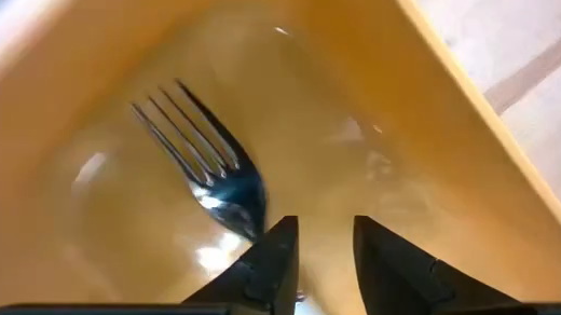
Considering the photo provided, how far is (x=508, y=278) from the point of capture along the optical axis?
130 mm

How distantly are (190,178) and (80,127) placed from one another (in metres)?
0.040

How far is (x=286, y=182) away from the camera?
0.127m

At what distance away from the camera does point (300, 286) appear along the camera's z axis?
13.3 cm

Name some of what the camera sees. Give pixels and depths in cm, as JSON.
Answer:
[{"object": "fork", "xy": [209, 179], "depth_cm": 12.8}]

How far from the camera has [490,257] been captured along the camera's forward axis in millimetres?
127

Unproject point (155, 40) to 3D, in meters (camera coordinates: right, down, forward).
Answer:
(-0.041, -0.038, 0.118)

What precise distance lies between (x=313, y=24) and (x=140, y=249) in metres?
0.102

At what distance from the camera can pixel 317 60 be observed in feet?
0.398

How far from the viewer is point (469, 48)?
12.4 cm

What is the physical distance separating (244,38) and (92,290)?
4.14 inches

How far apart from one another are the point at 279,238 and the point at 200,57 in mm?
69

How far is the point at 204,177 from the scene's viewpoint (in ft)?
0.419

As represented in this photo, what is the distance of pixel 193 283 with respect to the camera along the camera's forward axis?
5.30 inches

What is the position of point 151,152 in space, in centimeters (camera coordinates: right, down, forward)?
(-4.5, -0.2, 12.6)
